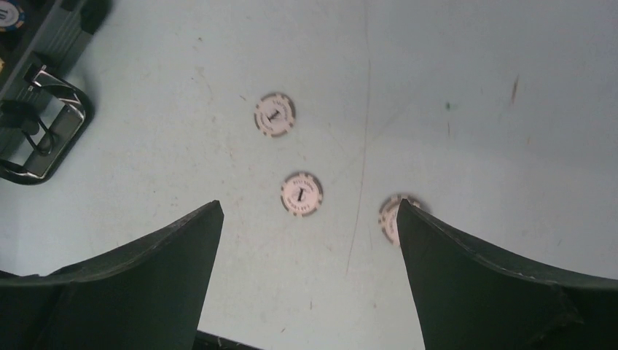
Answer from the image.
proximity winner the grey-white poker chip seen at (x=275, y=111) vs the handle seen at (x=33, y=173): The grey-white poker chip.
the grey-white poker chip seen at (x=275, y=111) aperture needed: 3.9 centimeters.
